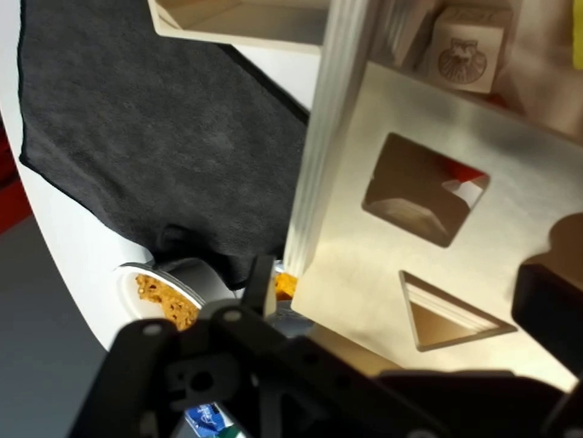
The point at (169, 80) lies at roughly 0.351m from the camera.
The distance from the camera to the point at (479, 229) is 0.152m.
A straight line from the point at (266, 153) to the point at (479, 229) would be 0.220m long.
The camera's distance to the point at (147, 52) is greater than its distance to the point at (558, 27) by 0.139m.
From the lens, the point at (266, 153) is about 0.348m away.
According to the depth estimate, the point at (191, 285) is 0.426m from the camera.
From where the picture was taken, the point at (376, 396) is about 0.077m away.
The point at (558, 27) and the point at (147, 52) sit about 0.276m from each other.
